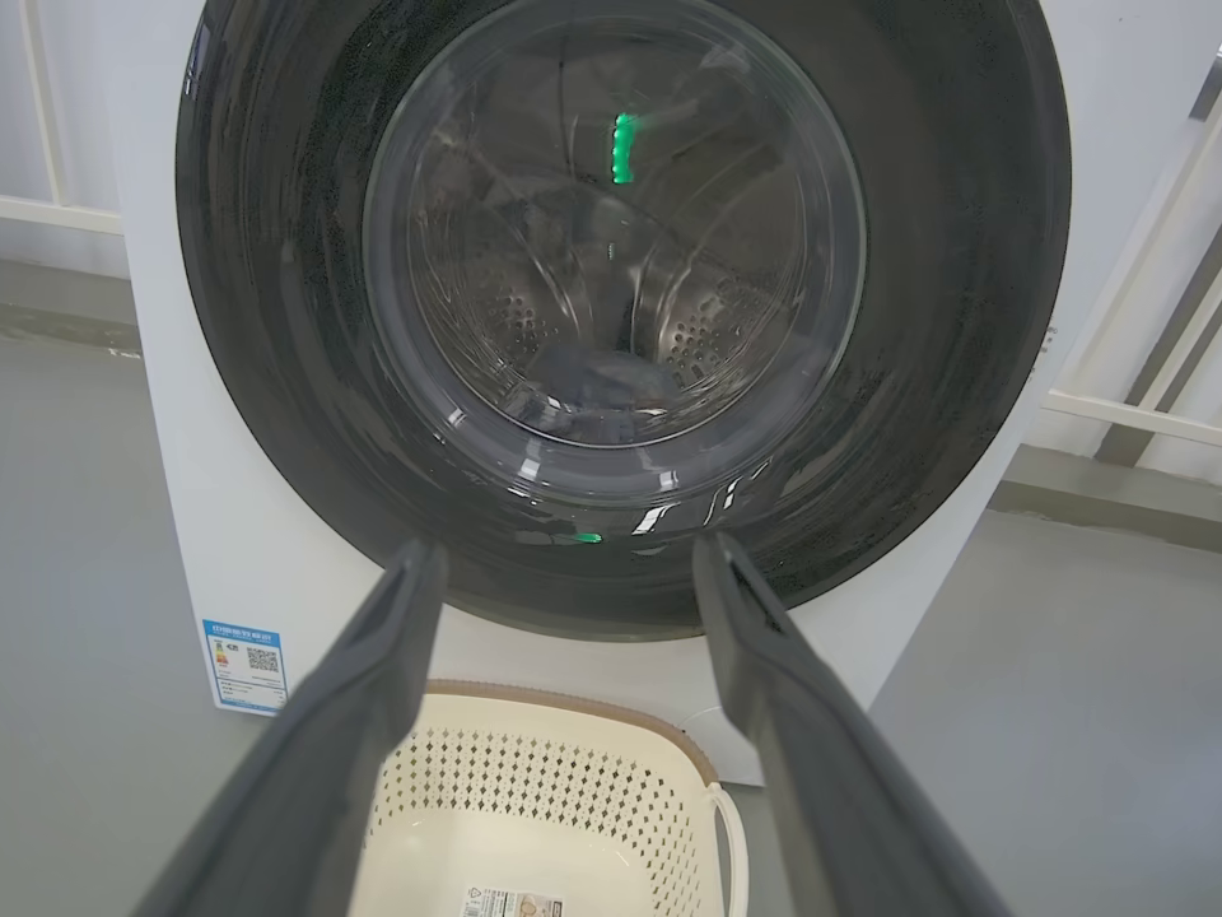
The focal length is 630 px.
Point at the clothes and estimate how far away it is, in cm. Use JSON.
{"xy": [603, 381], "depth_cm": 41.3}
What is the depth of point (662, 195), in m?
0.349
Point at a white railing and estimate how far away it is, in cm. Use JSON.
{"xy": [1200, 316], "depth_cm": 110.7}
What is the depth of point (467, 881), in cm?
48.4
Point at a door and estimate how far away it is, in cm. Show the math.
Pixel: (285, 319)
Opposite edges: (199, 320), (1048, 320)
Apparent size = 1048 - 199 = 849 px
Actual size ≈ 44.6 cm
Distance = focal length · actual size / apparent size = 630 · 44.6 / 849 = 33.1 cm
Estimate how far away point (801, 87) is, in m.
0.300
